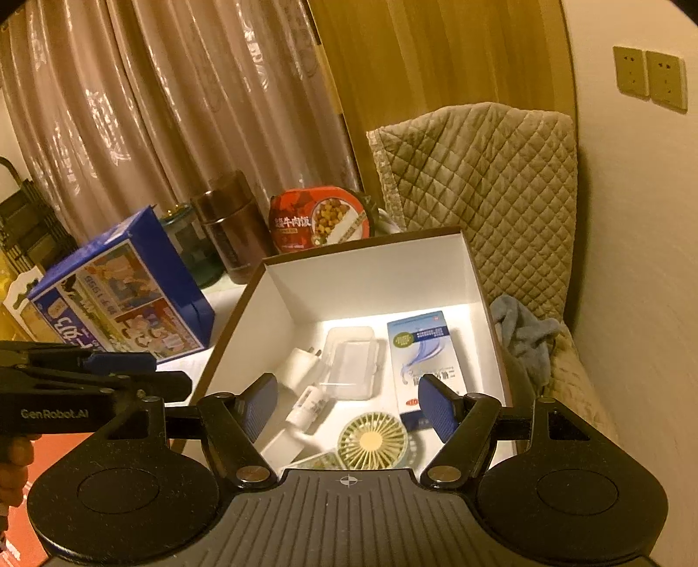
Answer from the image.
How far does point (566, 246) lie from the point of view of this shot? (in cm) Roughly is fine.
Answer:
58 cm.
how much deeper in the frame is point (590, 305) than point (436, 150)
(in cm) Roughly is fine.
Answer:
14 cm.
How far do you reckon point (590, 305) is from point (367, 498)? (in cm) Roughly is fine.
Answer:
86 cm.
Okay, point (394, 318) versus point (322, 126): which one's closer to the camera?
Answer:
Point (394, 318).
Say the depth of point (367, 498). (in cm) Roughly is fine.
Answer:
5 cm.
